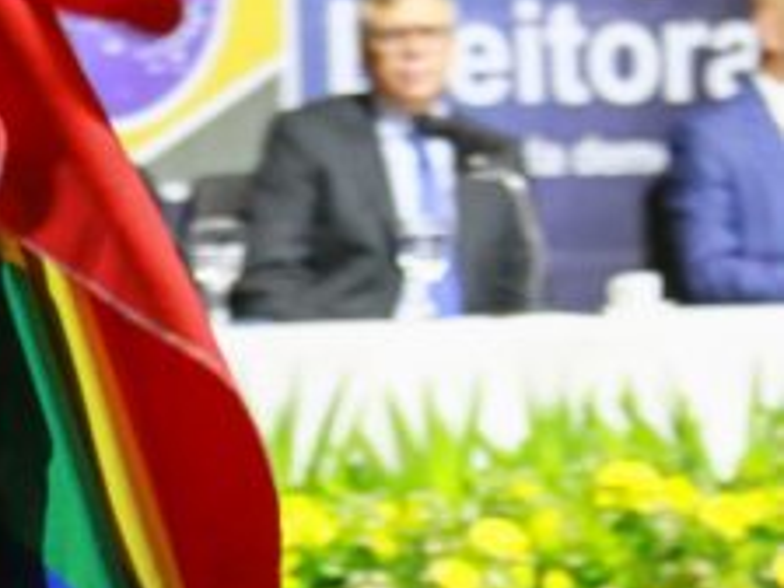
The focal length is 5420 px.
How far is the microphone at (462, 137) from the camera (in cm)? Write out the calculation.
Edge pixels: (414, 120), (523, 166)
Actual span across the view ~ 23.7 cm
Span in the image = sqrt((523 - 414)**2 + (166 - 120)**2) = 118 px
Depth = focal length * actual span / span in the image = 5420 * 23.7 / 118 = 1088.6 cm
